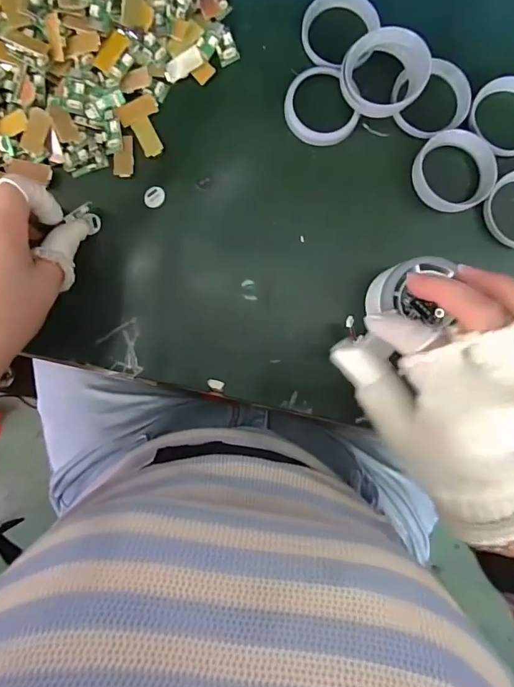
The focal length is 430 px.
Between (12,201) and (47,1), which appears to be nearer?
(12,201)

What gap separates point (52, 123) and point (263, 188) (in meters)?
0.166

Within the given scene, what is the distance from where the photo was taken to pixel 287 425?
0.454 meters

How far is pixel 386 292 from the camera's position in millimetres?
287

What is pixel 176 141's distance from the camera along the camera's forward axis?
321mm

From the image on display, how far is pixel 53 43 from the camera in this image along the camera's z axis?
0.304 metres

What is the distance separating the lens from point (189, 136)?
320mm

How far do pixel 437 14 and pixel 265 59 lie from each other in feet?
0.492

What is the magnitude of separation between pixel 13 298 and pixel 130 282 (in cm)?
8.6

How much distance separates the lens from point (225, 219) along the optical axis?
12.81 inches

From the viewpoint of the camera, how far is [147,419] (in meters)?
0.492

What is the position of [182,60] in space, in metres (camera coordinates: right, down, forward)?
(-0.058, -0.222, 0.319)

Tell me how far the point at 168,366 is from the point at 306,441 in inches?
7.04

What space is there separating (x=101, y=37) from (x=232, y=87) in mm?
105

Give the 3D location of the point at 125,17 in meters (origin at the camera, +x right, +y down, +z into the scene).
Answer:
(-0.101, -0.249, 0.306)

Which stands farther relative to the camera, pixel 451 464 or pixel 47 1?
pixel 47 1

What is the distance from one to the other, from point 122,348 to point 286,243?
148mm

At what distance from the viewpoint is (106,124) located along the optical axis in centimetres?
32.0

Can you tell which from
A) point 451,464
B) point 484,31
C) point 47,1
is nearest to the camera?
point 451,464

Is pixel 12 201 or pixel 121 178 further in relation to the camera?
pixel 121 178

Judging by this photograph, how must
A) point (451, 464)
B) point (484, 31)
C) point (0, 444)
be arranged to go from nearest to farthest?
point (451, 464), point (484, 31), point (0, 444)

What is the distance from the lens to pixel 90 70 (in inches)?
12.34

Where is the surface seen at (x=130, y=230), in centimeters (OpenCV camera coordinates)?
(-9.8, -8.8, 32.4)
